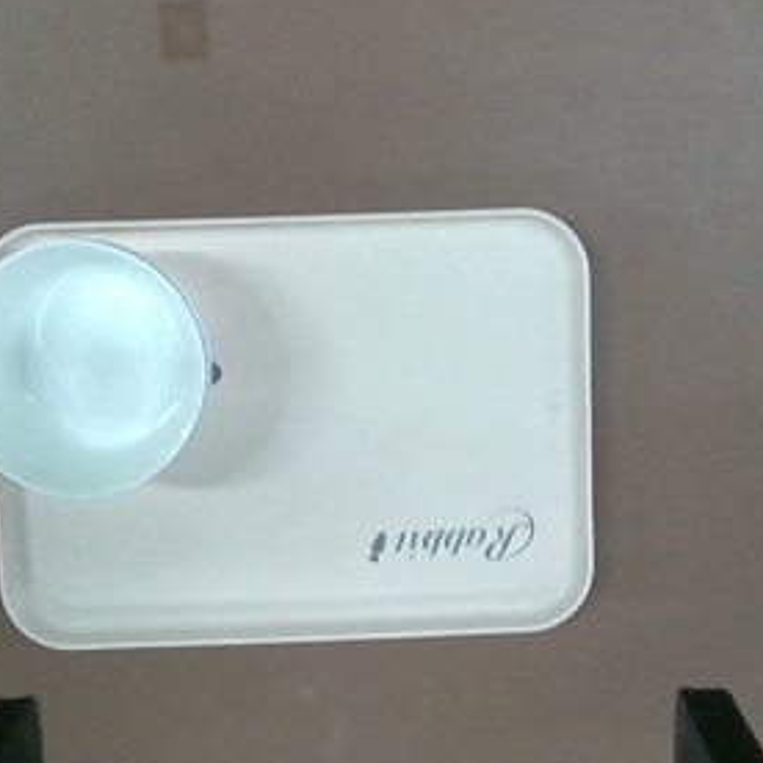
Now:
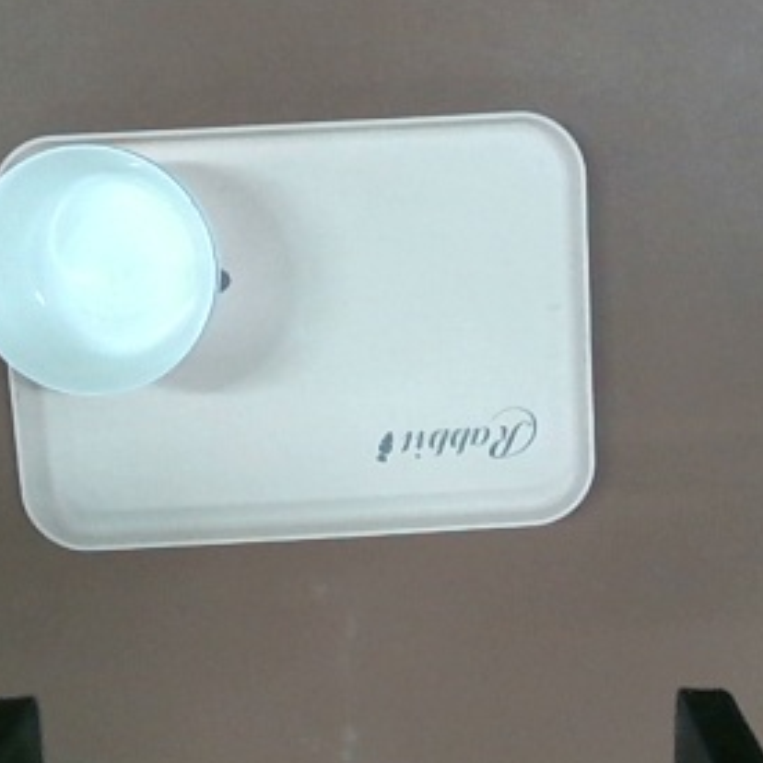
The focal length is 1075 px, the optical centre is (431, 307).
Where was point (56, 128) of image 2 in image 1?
[47, 215]
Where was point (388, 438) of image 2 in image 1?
[381, 537]
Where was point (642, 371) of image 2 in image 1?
[644, 474]
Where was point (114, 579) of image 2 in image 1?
[94, 677]
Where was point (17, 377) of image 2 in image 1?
out of view
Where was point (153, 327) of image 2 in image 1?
[140, 422]
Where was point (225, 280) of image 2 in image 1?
[216, 374]
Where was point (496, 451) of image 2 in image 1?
[491, 553]
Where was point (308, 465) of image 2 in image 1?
[297, 564]
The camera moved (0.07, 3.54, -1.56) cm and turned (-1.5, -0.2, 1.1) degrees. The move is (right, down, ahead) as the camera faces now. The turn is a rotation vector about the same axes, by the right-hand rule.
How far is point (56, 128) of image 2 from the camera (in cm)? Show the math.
In image 1: (47, 215)
Lens distortion: small
With the camera's turn undone = (47, 215) rotated by (1.5, 0.2, -1.1) degrees = (48, 194)
Disparity in y = 194 - 128 = 66 px
Pixels from centre = 194 - 307 = -113 px
Depth = (focal length * move down - pixels from centre * move ahead) / disparity = (1075 * 3.54 - (-113) * (-1.56)) / 66 = (3805.5 - 176.28) / 66 = 3629.22 / 66 = 55.0 cm
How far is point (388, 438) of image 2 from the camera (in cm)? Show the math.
In image 1: (381, 537)
Lens distortion: small
With the camera's turn undone = (381, 537) rotated by (1.5, 0.2, -1.1) degrees = (389, 509)
Disparity in y = 509 - 438 = 71 px
Pixels from centre = 509 - 307 = 202 px
Depth = (focal length * move down - pixels from centre * move ahead) / disparity = (1075 * 3.54 - 202 * (-1.56)) / 71 = (3805.5 - (-315.12)) / 71 = 4120.62 / 71 = 58.0 cm
